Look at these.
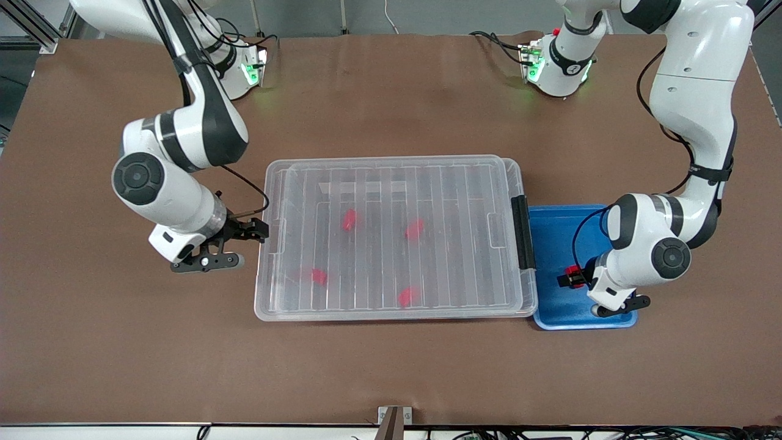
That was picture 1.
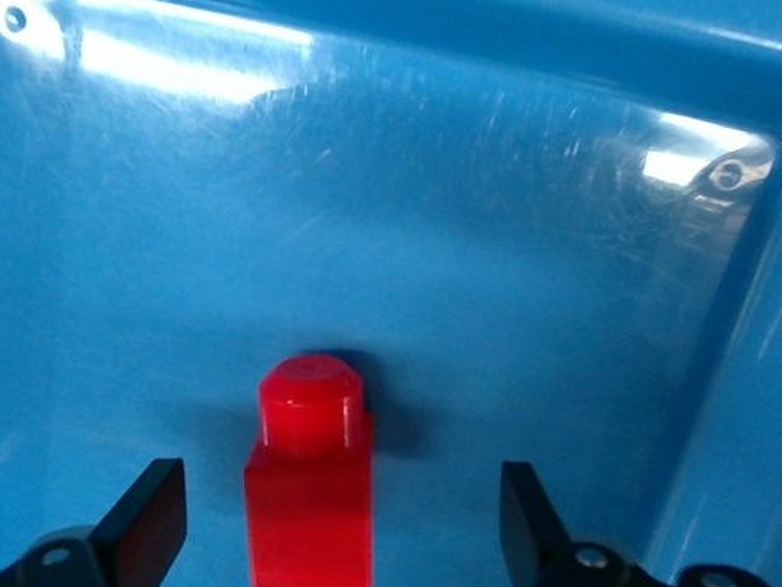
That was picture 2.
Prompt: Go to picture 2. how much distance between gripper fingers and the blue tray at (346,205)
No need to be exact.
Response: 8 cm

